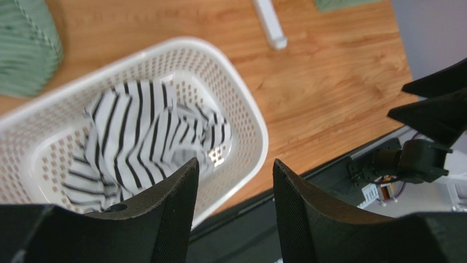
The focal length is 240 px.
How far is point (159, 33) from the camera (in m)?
0.424
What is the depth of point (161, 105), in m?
0.383
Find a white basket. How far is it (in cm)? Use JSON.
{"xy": [42, 130], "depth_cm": 32.0}
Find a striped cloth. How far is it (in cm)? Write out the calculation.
Position in the image: (151, 132)
Edges: (74, 159), (219, 113)
Size in the image = sqrt((219 - 74)**2 + (159 - 113)**2) = 152 px
Physical size ~ 24.6 cm
Depth = focal length * physical size / size in the image = 240 * 24.6 / 152 = 38.8 cm
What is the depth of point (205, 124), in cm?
43.6
